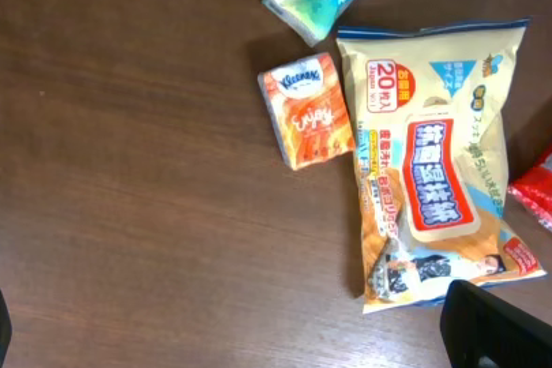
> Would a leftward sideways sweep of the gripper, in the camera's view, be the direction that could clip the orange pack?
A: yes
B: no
B
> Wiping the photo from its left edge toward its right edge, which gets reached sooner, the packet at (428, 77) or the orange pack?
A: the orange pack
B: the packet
A
